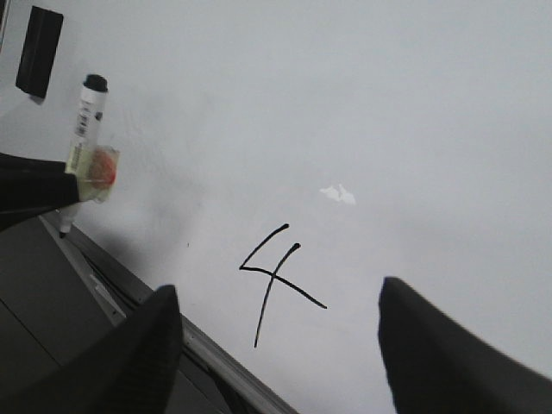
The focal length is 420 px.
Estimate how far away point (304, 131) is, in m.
0.328
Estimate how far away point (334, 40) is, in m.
0.315
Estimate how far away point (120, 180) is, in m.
0.489
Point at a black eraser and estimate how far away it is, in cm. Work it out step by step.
Location: (39, 52)
Opposite edges: (23, 49), (55, 56)
Span in the image = √((55 − 23)² + (56 − 49)²) = 33 px
True span ≈ 4.4 cm
Depth = focal length × true span / span in the image = 420 × 4.4 / 33 = 56.0 cm
